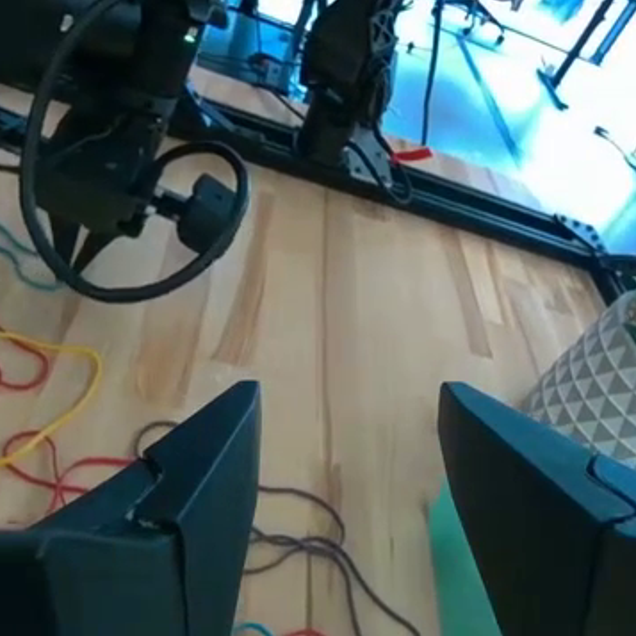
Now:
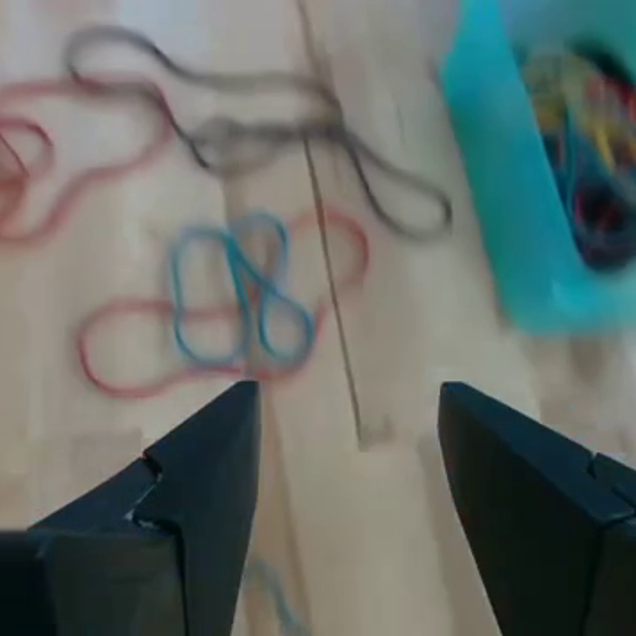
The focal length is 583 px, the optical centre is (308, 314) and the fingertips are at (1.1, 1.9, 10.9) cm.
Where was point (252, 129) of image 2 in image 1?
[267, 535]
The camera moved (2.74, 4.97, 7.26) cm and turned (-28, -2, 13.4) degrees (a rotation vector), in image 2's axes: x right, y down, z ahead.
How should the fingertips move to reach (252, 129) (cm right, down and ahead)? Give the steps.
Match in image 1: (267, 535)
Lens distortion: small
Without the rotation = (267, 535) rotated by (28, 2, -13.4) degrees = (306, 243)
Parallax in y = 243 - 129 = 114 px
Pixels from centre = 243 - 314 = -71 px
Depth = (focal length * move down - pixels from centre * move ahead) / parallax = (583 * 4.97 - (-71) * 7.26) / 114 = (2897.51 - (-515.46)) / 114 = 3412.97 / 114 = 29.9 cm
Right of the camera = (x - centre x) * depth / focal length = (252 - 308) * 29.9 / 583 = -2.9 cm
Down from the camera = (y - centre y) * depth / focal length = (129 - 314) * 29.9 / 583 = -9.5 cm
Offset = (right, down, depth) - fingertips = (-2.9, -9.5, 29.9) - (1.1, 1.9, 10.9) = (-4.0, -11.4, 19.0) cm
Between the fingers? no
